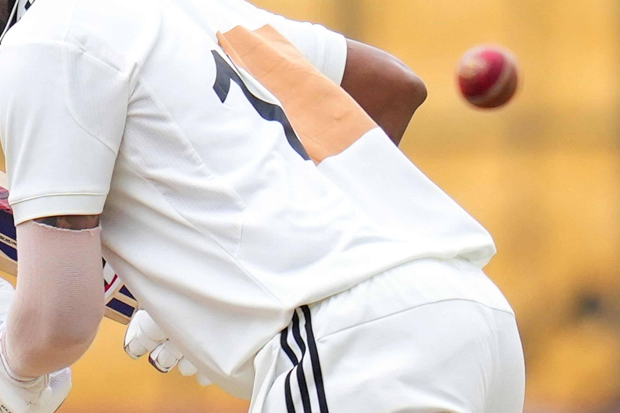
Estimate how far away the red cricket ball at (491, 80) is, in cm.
1638.1
